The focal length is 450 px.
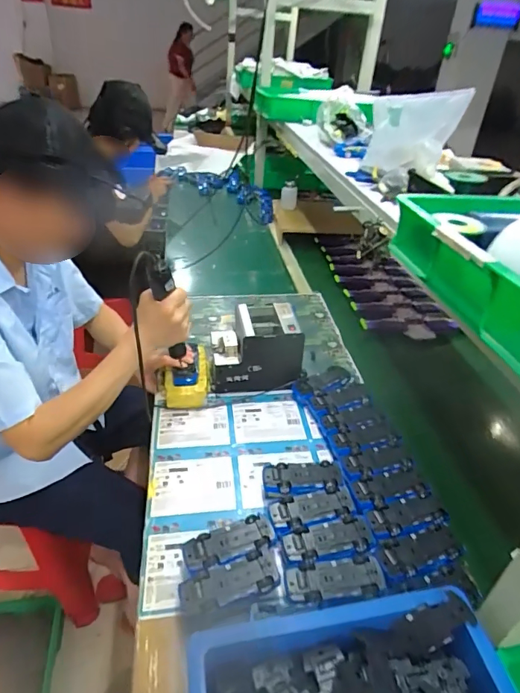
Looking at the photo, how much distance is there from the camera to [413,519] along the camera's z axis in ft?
2.159

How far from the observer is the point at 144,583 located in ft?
1.993

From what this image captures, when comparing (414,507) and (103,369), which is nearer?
(414,507)

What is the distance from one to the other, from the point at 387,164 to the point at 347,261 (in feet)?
1.670

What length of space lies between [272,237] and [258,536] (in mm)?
1209

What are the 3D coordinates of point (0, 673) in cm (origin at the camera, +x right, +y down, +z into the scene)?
(-64.4, 81.1, 110.7)

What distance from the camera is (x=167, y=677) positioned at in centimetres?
51.3

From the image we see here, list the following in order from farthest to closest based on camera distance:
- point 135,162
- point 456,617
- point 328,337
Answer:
1. point 135,162
2. point 328,337
3. point 456,617

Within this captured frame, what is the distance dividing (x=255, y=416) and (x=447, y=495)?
0.876 m

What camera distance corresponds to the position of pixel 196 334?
1.108m

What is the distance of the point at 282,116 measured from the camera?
1.793 metres

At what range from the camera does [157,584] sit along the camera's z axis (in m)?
0.604

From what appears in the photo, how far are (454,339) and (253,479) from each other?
70.5 cm

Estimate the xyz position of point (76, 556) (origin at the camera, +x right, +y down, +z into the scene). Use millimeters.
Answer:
(-486, 555, 1180)

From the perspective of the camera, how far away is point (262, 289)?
1466mm

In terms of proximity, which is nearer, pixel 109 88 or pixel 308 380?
pixel 308 380

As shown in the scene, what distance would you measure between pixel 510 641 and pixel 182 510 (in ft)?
1.503

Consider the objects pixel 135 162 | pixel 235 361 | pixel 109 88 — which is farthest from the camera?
pixel 135 162

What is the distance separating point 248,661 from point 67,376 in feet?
2.532

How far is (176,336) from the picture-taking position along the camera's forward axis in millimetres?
750

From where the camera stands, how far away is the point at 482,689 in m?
0.455

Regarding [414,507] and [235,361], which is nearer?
[414,507]

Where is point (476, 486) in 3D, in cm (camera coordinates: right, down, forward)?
(67.0, 43.5, 138.0)
